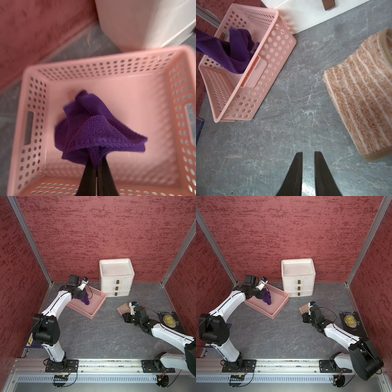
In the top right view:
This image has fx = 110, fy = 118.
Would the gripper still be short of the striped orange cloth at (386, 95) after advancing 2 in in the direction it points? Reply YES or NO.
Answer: YES
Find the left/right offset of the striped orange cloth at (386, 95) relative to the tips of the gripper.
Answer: Roughly 104 mm to the right for the striped orange cloth at (386, 95).
